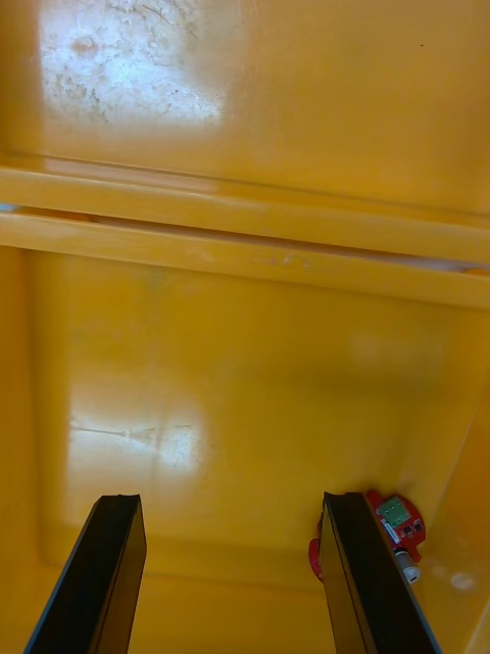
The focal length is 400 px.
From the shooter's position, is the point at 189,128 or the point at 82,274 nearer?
the point at 189,128

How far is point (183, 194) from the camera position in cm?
17.0

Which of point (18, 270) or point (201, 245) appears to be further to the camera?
point (18, 270)

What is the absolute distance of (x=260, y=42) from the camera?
7.96 inches

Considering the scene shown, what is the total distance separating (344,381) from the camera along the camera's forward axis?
264 mm

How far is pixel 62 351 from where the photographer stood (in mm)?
261

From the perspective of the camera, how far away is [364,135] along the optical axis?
216 mm

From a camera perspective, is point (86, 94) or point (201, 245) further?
point (86, 94)

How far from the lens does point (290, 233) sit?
172 mm

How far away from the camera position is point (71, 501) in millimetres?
302

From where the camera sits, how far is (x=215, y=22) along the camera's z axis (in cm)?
20.0

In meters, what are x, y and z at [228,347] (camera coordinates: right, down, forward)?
(-0.005, 0.020, 0.258)

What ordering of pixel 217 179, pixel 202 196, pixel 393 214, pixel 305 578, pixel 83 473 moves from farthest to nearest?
pixel 305 578 > pixel 83 473 > pixel 217 179 > pixel 393 214 > pixel 202 196

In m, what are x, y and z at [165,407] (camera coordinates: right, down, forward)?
(-0.047, 0.061, 0.273)

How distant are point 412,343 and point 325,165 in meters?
0.124

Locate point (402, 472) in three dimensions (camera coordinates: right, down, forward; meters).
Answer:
(0.121, 0.112, 0.287)

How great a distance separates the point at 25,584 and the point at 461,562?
12.67 inches

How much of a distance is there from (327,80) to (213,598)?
1.217 feet

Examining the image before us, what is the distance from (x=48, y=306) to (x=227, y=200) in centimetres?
14.6

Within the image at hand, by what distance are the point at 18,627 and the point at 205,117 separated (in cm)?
36.3

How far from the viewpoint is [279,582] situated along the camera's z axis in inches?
12.88

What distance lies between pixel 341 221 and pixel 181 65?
12.1 centimetres

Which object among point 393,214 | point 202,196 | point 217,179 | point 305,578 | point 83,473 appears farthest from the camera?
point 305,578
